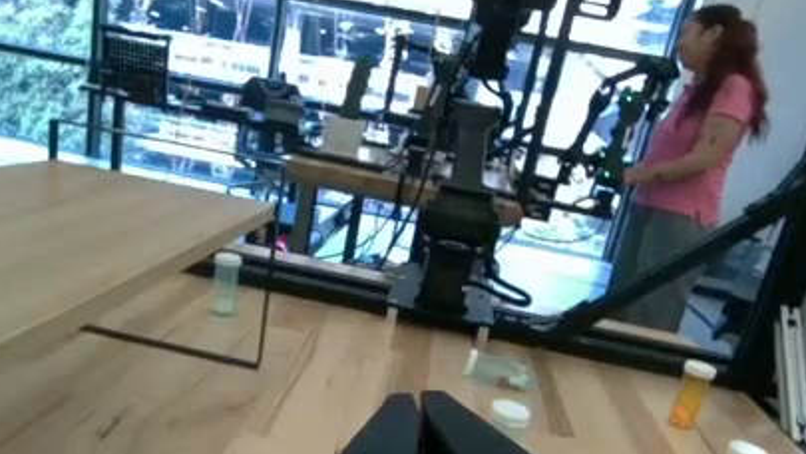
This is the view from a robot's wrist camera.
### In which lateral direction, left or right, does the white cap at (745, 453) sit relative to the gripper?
right

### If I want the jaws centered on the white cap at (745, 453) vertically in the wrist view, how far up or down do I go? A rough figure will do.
19 centimetres down

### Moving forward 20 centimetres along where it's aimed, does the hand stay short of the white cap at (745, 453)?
yes

